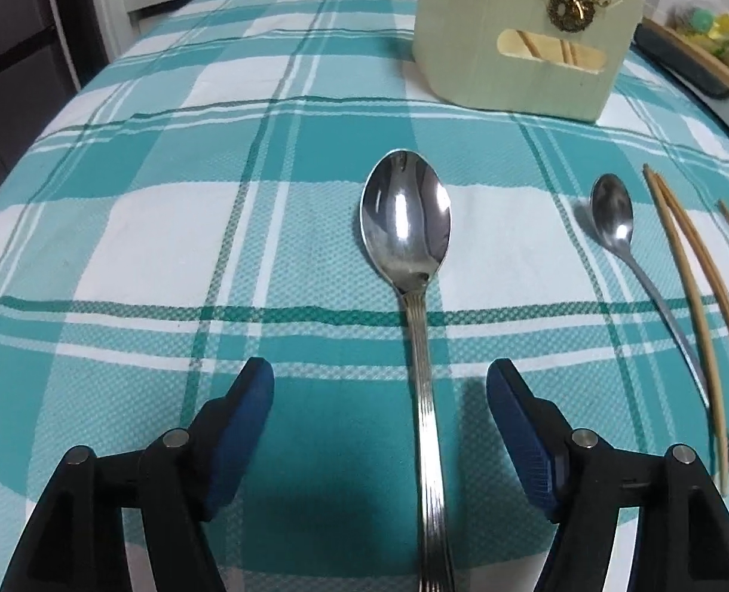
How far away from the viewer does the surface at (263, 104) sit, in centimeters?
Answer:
22.7 centimeters.
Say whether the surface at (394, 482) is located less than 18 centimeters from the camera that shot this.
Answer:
Yes.
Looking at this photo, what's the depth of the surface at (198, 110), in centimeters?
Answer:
22.5 centimeters.
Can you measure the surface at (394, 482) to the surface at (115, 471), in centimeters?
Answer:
8.3 centimeters.
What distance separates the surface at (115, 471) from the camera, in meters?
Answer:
0.064 meters.
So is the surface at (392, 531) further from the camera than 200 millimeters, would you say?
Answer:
No.
